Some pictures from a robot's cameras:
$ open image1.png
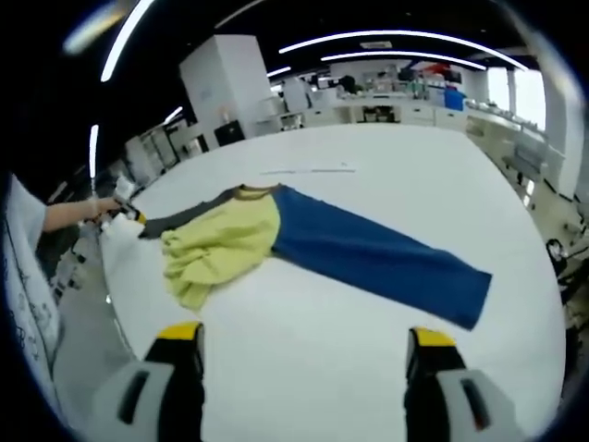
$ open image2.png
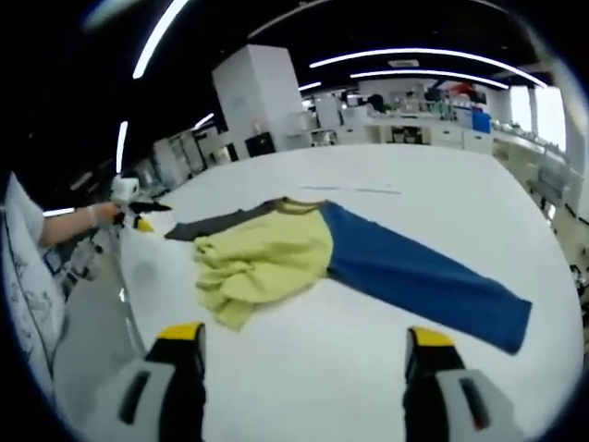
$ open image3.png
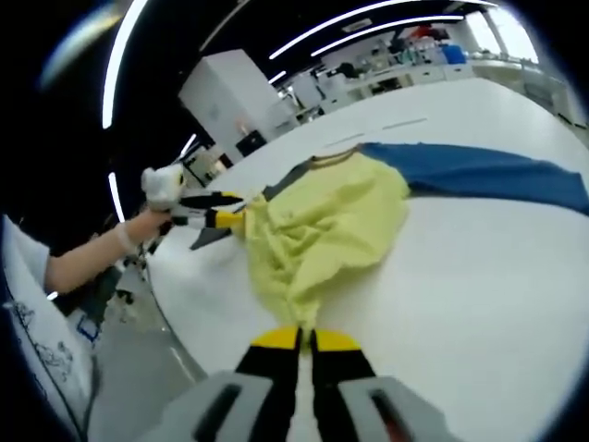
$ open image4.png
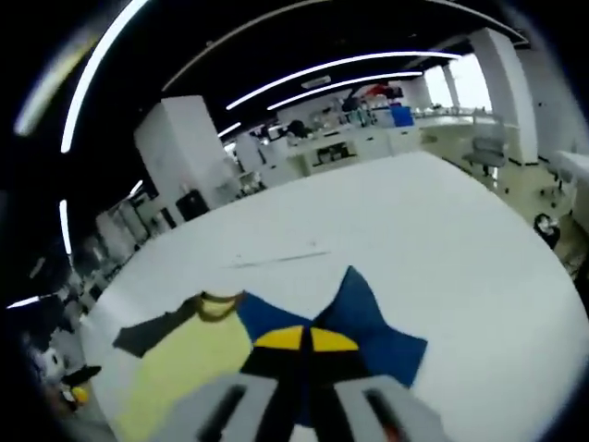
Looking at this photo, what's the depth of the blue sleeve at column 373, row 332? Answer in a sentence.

Its depth is about 0.165 m.

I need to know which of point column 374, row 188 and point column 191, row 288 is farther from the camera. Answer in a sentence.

That would be point column 374, row 188.

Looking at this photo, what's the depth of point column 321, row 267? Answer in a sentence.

I'd say 0.344 m.

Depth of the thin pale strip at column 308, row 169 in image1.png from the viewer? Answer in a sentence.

It's about 0.517 m away.

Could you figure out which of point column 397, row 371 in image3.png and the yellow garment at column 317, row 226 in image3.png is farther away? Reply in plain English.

The yellow garment at column 317, row 226 in image3.png, by depth.

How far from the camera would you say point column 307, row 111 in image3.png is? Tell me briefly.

About 2.273 m.

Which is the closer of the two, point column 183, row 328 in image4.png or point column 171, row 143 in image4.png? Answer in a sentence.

Point column 183, row 328 in image4.png is in front.

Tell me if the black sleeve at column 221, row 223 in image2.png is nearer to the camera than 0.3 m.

No.

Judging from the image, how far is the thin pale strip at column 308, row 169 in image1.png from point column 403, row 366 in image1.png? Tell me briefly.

About 0.486 m apart.

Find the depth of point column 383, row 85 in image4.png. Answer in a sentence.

Its depth is about 3.741 m.

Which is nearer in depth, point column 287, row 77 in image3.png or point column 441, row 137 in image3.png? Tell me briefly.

Looks like point column 441, row 137 in image3.png.

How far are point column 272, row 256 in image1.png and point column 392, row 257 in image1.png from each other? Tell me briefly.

~0.169 m

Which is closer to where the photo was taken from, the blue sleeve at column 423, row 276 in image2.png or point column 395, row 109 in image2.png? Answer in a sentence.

The nearer one is the blue sleeve at column 423, row 276 in image2.png.

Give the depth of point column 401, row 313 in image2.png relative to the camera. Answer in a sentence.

Point column 401, row 313 in image2.png sits about 0.174 m away.

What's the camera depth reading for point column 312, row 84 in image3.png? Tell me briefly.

Close to 1.942 m.

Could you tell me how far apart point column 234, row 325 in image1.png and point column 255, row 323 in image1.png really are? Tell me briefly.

~0.030 m

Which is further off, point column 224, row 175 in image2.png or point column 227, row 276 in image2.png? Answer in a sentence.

Point column 224, row 175 in image2.png is the farther one.

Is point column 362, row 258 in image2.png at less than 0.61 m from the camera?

Yes.

